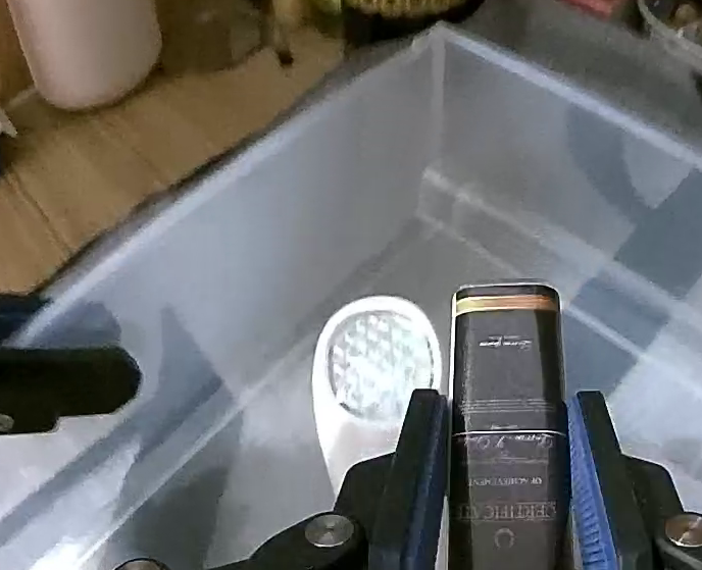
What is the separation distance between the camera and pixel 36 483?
0.20m

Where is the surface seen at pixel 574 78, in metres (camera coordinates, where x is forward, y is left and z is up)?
(0.292, -0.110, 0.106)

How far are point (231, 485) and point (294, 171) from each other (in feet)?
0.32

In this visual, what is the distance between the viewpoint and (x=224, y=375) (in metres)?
0.21

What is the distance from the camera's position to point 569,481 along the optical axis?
0.11 metres

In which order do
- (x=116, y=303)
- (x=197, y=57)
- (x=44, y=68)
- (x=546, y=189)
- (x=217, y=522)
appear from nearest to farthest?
(x=116, y=303), (x=217, y=522), (x=546, y=189), (x=44, y=68), (x=197, y=57)

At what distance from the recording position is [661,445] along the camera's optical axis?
18.2cm

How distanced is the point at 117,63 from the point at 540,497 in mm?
320

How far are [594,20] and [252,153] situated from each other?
0.684 ft

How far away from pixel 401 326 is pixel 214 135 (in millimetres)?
186

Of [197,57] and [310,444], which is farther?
[197,57]

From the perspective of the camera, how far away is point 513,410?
0.12m

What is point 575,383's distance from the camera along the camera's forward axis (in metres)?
0.20

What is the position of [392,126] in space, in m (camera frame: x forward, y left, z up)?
(0.205, -0.013, 0.052)

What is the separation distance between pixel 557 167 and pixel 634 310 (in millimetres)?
60

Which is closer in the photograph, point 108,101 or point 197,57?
point 108,101

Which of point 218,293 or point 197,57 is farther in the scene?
point 197,57

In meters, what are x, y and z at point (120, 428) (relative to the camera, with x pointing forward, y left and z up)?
(0.205, 0.081, -0.049)

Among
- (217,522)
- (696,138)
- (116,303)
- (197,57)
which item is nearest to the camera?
(116,303)

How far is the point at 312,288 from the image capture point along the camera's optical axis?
221mm

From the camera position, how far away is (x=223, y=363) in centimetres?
20.7

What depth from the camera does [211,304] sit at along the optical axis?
18.6cm

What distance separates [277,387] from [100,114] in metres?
0.22
